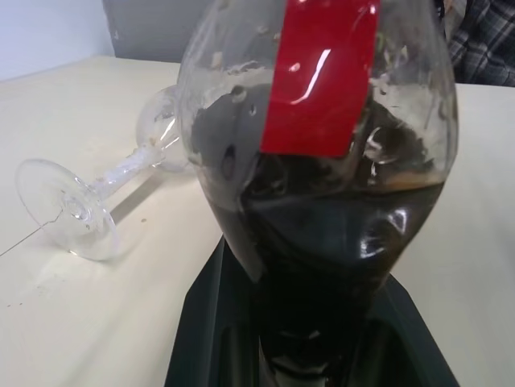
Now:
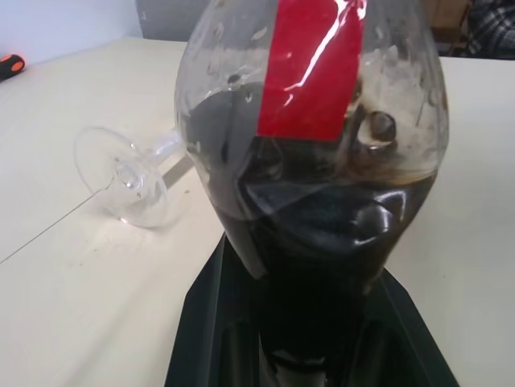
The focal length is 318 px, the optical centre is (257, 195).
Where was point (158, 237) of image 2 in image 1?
[109, 271]
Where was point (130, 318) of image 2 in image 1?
[69, 365]
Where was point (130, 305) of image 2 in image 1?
[71, 349]
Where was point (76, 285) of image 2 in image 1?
[13, 327]
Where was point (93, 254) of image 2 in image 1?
[36, 291]
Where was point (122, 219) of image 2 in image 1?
[72, 252]
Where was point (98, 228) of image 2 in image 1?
[45, 262]
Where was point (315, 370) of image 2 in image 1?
on the gripper
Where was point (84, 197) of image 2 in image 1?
[34, 227]
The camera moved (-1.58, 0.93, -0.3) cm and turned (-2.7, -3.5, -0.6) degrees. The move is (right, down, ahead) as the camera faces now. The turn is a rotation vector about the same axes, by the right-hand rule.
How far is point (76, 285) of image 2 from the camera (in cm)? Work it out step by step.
In image 1: (13, 327)
Lens distortion: small
Corrected for the turn = (13, 327) rotated by (2.7, 3.5, 0.6) degrees = (45, 302)
Disparity in x = 45 - 76 = -31 px
Pixels from centre = 45 - 257 = -212 px
Depth = (focal length × move right - pixels from centre × move ahead) / disparity = (318 × (-1.58) - (-212) × (-0.3)) / (-31) = (-502.44 - 63.6) / (-31) = -566.04 / (-31) = 18.3 cm
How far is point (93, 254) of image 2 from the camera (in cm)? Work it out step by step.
In image 1: (36, 291)
Lens distortion: small
Corrected for the turn = (36, 291) rotated by (2.7, 3.5, 0.6) degrees = (65, 269)
Disparity in x = 65 - 93 = -28 px
Pixels from centre = 65 - 257 = -192 px
Depth = (focal length × move right - pixels from centre × move ahead) / disparity = (318 × (-1.58) - (-192) × (-0.3)) / (-28) = (-502.44 - 57.6) / (-28) = -560.04 / (-28) = 20.0 cm
